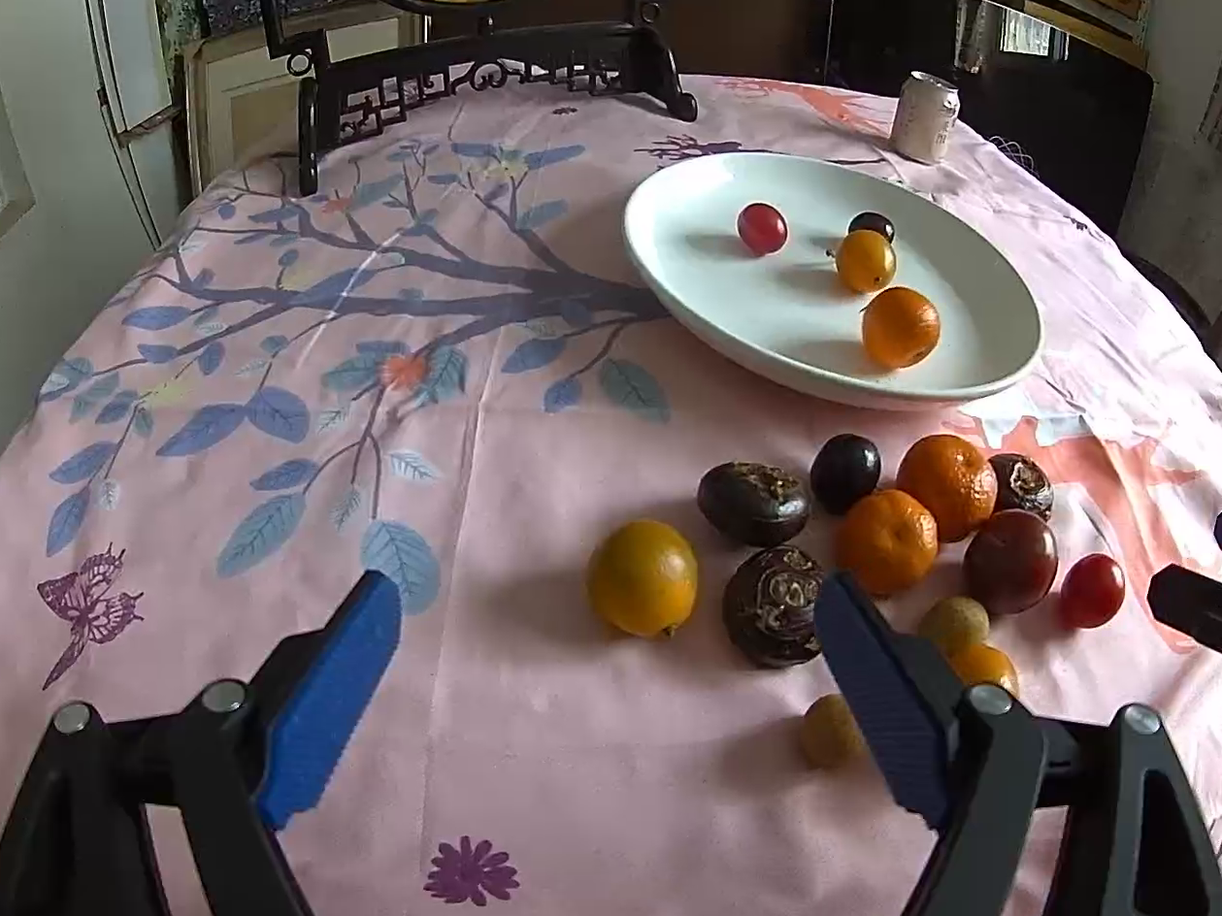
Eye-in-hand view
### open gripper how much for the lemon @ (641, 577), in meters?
Approximately 0.035 meters.

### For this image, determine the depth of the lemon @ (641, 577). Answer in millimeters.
Approximately 177 millimeters.

